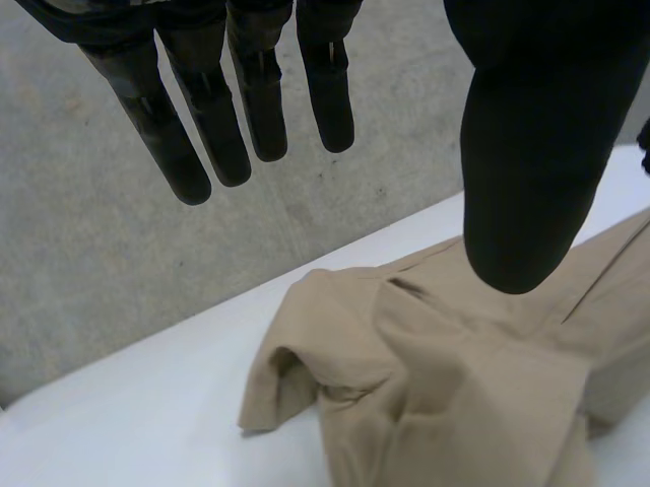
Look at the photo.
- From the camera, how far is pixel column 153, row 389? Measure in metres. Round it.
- 0.55 m or so.
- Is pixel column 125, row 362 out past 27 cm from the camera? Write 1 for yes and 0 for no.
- 1
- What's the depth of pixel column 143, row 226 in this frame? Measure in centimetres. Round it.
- It's 70 cm away.
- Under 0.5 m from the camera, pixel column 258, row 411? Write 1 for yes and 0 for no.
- 1
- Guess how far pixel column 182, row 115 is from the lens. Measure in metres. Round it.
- Pixel column 182, row 115 sits about 0.69 m away.
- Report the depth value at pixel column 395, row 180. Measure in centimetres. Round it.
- About 85 cm from the camera.
